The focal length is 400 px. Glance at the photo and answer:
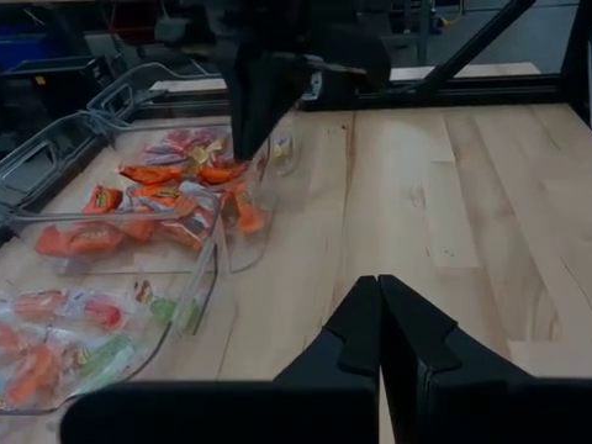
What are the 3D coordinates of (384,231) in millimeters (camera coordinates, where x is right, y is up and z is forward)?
(93, -10, 414)

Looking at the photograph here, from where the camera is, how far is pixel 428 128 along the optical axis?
571 mm

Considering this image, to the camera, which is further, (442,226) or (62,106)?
(62,106)

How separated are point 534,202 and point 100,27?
12.523 ft

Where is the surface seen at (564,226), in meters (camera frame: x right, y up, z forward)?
(0.274, -0.004, 0.381)

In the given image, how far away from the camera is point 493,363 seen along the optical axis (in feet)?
0.191

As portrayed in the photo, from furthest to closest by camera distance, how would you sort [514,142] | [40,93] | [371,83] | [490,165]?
[40,93] → [514,142] → [490,165] → [371,83]

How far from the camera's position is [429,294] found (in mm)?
343

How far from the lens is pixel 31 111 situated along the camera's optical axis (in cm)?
236.3

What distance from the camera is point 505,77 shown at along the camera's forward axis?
637 mm

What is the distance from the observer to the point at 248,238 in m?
0.435

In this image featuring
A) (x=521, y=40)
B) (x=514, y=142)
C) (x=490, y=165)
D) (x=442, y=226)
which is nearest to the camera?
(x=442, y=226)

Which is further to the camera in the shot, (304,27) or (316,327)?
(316,327)

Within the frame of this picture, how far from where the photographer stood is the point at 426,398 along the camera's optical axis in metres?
0.060

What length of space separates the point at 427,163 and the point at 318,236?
0.189 m

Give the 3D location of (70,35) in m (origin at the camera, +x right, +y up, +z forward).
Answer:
(-1.568, 1.310, 2.950)

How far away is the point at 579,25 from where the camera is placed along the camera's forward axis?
52.4cm

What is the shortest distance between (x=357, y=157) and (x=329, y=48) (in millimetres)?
283

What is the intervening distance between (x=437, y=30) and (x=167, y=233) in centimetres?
358.3

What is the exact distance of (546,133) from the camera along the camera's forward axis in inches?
20.45

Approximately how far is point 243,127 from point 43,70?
7.734 ft

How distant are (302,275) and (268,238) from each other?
0.068m

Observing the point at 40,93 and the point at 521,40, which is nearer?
the point at 521,40
